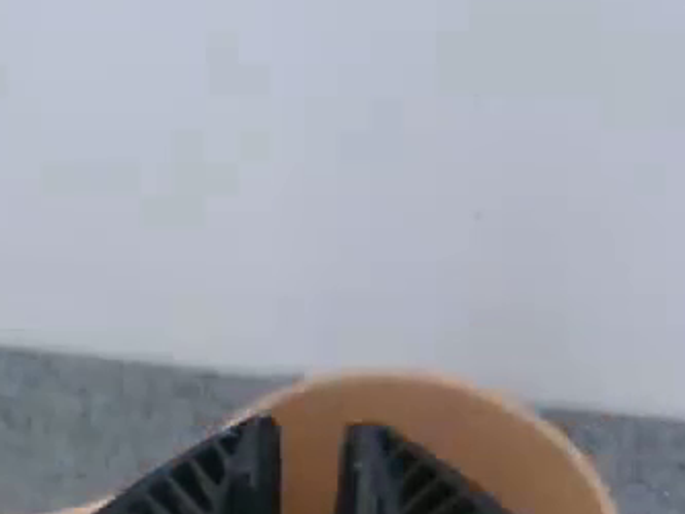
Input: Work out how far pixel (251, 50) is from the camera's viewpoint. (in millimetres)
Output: approximately 376 millimetres
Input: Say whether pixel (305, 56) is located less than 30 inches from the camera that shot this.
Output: yep
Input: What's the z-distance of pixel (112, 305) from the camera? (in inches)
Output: approximately 17.5 inches
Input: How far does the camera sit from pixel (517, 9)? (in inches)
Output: approximately 14.4 inches
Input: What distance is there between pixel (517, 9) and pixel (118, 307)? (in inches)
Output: approximately 8.9 inches
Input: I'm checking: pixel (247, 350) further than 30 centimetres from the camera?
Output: yep
